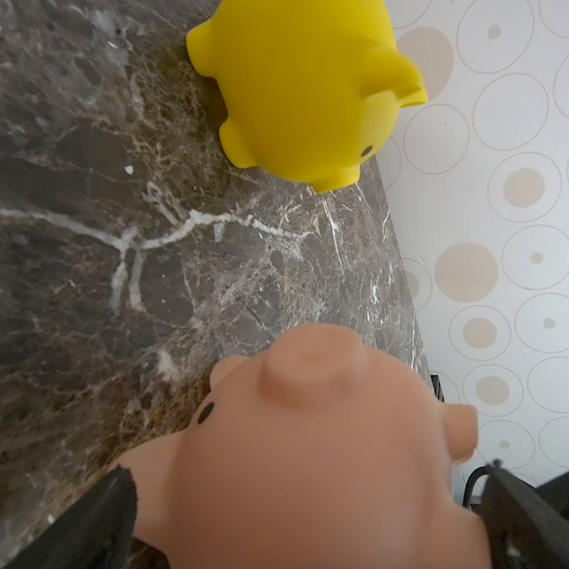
For a straight-on approach to the yellow plastic piggy bank seen at (295, 48), shift the end effector 0.5cm left and 10.0cm up.
The gap from the gripper tips to the peach-pink plastic piggy bank seen at (298, 505) is around 1.0cm.
Depth-wise, along the approach, the yellow plastic piggy bank seen at (295, 48) lies in front of the fingers by 14.2cm.
